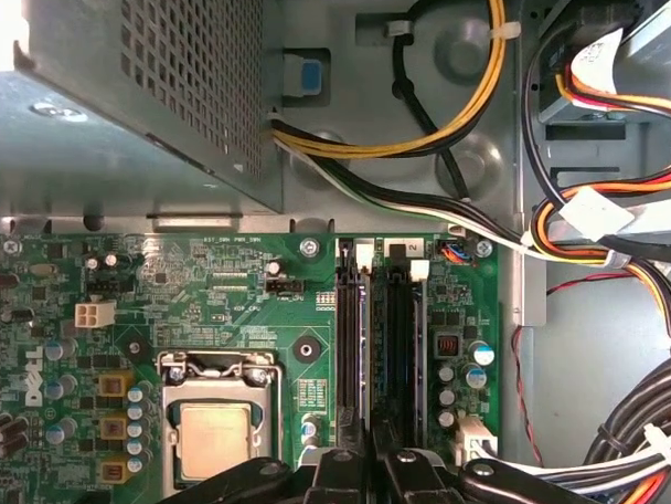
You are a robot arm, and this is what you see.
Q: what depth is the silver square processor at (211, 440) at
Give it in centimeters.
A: about 18.1 centimeters
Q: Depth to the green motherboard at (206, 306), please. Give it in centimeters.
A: about 18.8 centimeters
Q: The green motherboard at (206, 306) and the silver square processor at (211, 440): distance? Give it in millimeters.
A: about 56 millimeters
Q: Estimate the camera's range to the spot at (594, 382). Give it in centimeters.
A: about 19.3 centimeters
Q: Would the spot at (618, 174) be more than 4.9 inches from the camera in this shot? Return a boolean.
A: true
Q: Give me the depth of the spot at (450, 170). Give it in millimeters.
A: about 190 millimeters
